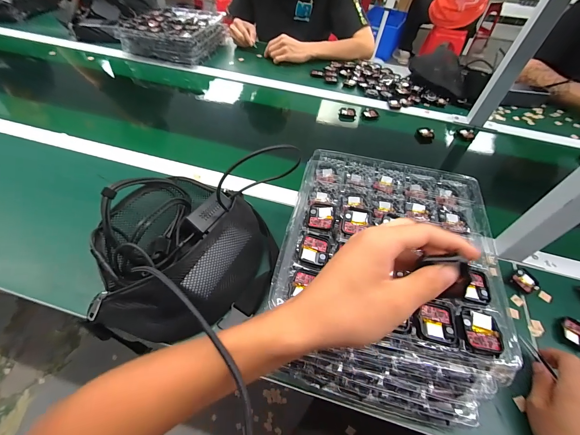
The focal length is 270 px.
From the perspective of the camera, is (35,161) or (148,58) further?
(148,58)

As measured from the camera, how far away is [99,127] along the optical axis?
1.68 meters

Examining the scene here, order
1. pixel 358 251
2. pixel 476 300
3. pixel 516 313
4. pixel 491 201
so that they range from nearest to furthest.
pixel 358 251
pixel 476 300
pixel 516 313
pixel 491 201

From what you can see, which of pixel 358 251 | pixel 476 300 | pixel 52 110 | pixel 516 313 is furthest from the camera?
pixel 52 110

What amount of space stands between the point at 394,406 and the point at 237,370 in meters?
0.25

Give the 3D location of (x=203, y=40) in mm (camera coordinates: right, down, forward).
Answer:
(-281, -574, 881)

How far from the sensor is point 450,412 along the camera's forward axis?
318 mm

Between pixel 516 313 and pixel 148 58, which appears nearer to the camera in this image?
pixel 516 313

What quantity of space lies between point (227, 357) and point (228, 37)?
3.750 ft

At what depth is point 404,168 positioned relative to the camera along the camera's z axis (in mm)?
446

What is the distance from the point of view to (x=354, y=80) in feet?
2.89

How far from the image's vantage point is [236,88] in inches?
72.37

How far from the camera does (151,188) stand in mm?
454

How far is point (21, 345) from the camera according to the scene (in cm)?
96.7

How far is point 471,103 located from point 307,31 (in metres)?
0.72

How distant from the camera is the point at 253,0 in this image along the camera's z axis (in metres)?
1.12

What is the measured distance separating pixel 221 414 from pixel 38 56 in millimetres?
1589

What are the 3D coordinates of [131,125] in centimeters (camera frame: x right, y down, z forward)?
(-99.5, -57.7, 170.9)

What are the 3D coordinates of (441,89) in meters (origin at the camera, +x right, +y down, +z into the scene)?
(0.462, -0.390, 0.829)

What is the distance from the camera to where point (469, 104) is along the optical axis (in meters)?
0.80

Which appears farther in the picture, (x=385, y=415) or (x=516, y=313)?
(x=516, y=313)

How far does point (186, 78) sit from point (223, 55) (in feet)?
0.58

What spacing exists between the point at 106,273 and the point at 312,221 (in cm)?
29.4
